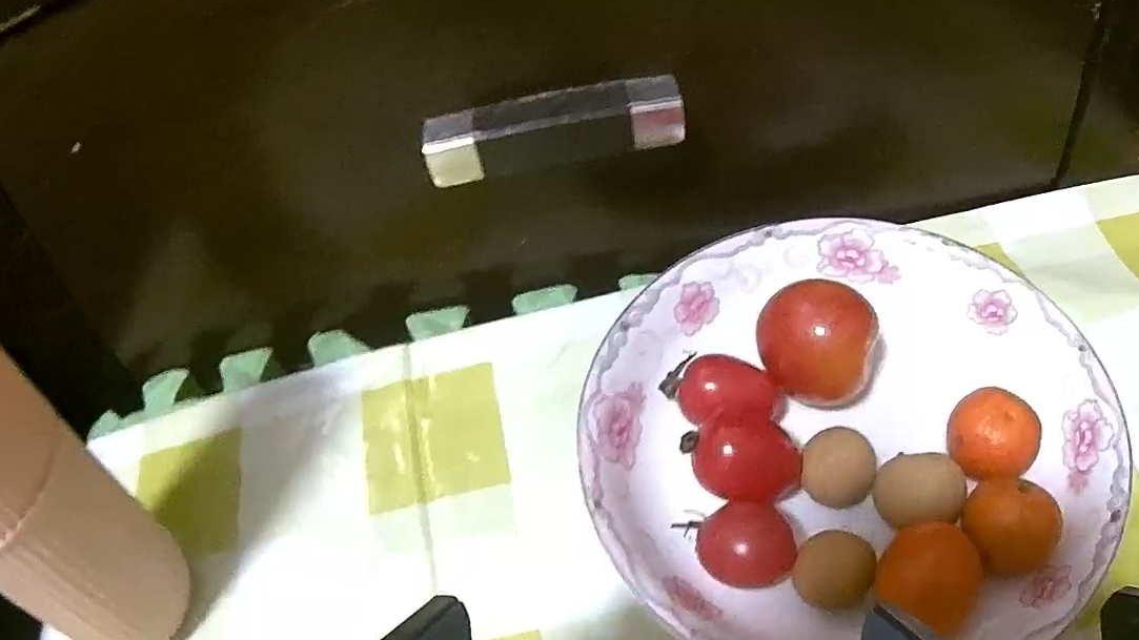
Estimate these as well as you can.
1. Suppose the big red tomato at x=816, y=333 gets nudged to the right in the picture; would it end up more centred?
No
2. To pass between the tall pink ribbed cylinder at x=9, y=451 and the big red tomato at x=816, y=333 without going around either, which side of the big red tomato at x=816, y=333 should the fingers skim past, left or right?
Left
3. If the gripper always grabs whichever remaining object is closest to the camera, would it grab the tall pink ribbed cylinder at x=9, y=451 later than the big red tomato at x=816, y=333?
No
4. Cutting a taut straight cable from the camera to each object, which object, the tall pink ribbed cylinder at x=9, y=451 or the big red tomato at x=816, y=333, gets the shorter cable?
The tall pink ribbed cylinder
